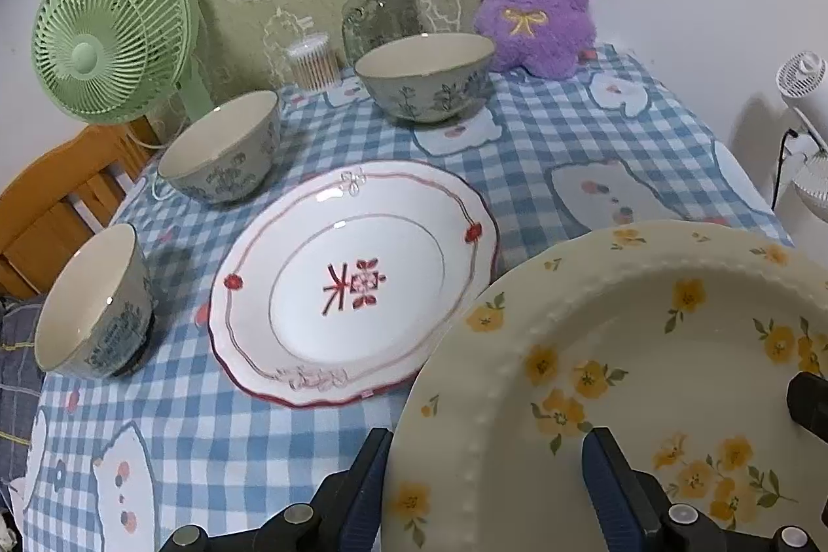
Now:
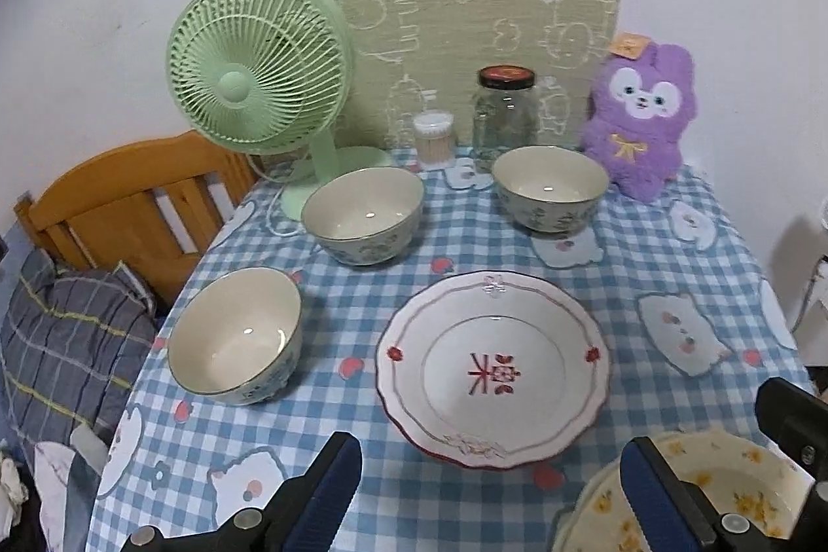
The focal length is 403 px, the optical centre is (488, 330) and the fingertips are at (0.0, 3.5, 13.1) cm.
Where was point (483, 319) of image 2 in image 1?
[343, 223]
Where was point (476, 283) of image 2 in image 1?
[331, 183]
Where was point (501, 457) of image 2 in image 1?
[339, 387]
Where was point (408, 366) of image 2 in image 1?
[250, 295]
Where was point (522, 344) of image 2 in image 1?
[389, 242]
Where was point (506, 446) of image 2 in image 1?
[350, 371]
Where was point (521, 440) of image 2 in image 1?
[373, 360]
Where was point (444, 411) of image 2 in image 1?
[289, 341]
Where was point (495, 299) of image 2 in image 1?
[355, 197]
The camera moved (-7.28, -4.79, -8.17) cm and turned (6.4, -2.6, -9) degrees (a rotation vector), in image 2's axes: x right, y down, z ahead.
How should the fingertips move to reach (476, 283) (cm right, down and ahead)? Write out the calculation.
Same point in image 1: (331, 183)
Lens distortion: too large to triangulate
Estimated depth ≈ 35.0 cm
Right of the camera = (x − centre x) × depth / focal length = (476 − 488) × 35.0 / 403 = -1.0 cm
Down from the camera = (y − centre y) × depth / focal length = (283 − 330) × 35.0 / 403 = -4.1 cm
Offset = (right, down, depth) − fingertips = (-1.0, -4.1, 35.0) − (0.0, 3.5, 13.1) = (-1.0, -7.6, 21.9) cm
If I closed now, would that point be between the fingertips? no
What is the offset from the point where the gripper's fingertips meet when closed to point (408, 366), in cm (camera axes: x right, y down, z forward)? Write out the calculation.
Same point in image 1: (250, 295)
Lens distortion: too large to triangulate
Estimated depth ≈ 30.9 cm
Right of the camera ≈ -6.3 cm
Down from the camera ≈ 2.8 cm
Offset = (right, down, depth) − fingertips = (-6.3, 2.8, 30.9) − (0.0, 3.5, 13.1) = (-6.3, -0.7, 17.8) cm
If I closed now, would that point be between the fingertips? no
